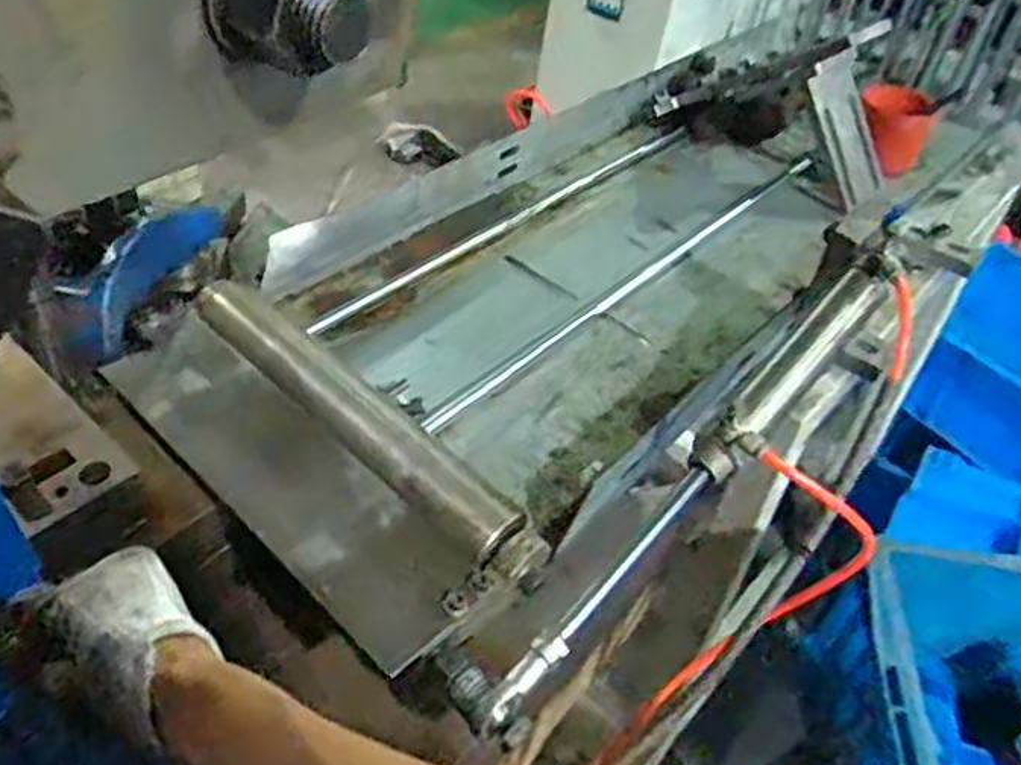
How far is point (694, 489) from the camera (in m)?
0.50
